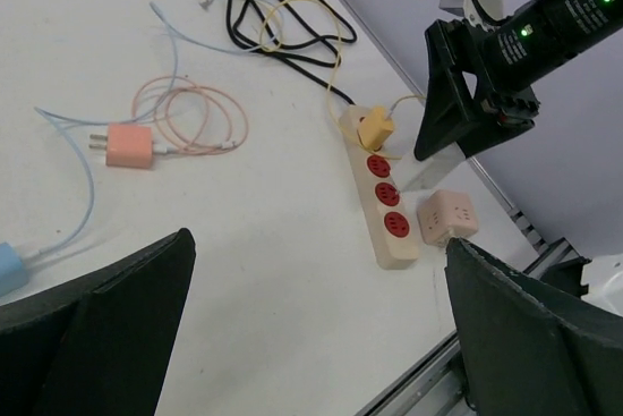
Camera-to-cream power strip range?
Answer: 546 mm.
From the wrist camera, does the cream power strip show up left or right of the gripper?
Answer: Right.
